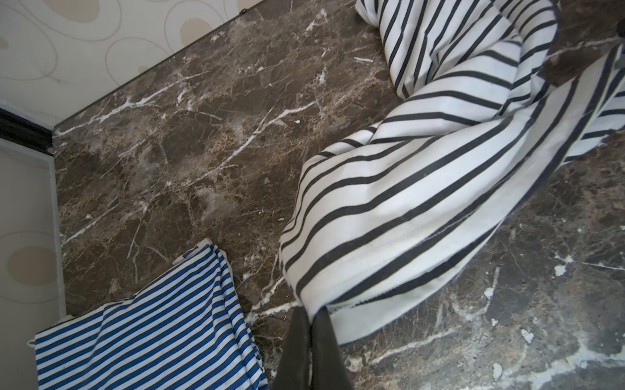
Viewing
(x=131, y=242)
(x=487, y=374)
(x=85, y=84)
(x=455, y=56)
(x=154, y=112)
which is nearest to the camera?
(x=487, y=374)

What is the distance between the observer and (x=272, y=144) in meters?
0.281

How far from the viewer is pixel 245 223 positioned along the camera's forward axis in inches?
10.20

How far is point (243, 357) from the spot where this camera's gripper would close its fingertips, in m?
0.143

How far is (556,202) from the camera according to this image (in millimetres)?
210

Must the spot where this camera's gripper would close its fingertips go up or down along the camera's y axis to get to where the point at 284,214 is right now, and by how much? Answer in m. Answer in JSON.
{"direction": "up", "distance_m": 0.028}

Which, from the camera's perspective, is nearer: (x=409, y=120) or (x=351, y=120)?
(x=409, y=120)

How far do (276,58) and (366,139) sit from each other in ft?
0.656

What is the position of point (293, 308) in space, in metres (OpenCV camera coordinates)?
(-0.017, 0.110, 0.225)

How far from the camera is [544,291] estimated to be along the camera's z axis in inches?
7.64

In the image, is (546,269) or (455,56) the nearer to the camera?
(546,269)

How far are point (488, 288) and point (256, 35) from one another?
42.1cm

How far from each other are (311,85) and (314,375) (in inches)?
11.71

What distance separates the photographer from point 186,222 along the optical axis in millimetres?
273

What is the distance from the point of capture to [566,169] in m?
0.216

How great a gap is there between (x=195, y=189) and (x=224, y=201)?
46 mm

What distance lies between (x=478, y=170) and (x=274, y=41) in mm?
318

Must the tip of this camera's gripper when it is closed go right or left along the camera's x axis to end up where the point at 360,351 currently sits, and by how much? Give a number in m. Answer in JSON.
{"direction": "right", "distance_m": 0.048}

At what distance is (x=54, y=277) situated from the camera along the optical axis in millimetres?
284

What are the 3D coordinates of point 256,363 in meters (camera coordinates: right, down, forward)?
(-0.047, 0.139, 0.192)

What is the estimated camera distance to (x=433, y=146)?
0.156 m

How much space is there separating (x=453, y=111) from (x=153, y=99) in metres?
0.405

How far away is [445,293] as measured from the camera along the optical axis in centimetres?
20.7

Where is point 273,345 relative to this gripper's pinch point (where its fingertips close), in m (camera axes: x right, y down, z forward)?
(-0.037, 0.092, 0.125)

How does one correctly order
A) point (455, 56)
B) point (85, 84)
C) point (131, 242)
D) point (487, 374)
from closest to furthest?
point (487, 374) < point (455, 56) < point (131, 242) < point (85, 84)

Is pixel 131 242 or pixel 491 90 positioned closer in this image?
pixel 491 90

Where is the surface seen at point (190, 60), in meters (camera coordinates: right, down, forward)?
(-0.190, -0.201, 0.348)
